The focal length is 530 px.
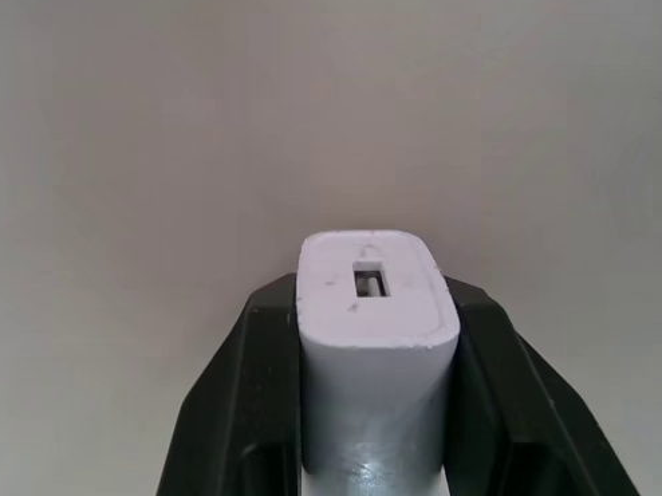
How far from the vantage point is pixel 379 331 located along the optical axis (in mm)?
71

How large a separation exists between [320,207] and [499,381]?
0.166ft

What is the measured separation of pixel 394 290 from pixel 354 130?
0.034m

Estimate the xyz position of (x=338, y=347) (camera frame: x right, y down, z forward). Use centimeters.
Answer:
(0.1, 1.3, 6.9)

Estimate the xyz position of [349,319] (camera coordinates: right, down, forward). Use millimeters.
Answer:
(2, 10, 73)

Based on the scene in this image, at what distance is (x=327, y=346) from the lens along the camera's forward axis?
69mm

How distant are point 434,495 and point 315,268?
41 mm

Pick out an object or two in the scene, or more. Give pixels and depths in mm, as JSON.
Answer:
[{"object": "white charger", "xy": [377, 317], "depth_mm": 74}]

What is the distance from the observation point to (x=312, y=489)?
81 mm

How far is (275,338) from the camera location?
72 mm

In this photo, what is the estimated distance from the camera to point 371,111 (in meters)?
0.097

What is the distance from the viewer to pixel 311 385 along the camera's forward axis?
7.3 cm

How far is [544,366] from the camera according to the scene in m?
0.069

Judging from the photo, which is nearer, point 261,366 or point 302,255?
point 261,366

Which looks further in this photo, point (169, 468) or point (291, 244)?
point (291, 244)

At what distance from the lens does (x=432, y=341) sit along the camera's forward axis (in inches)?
2.74
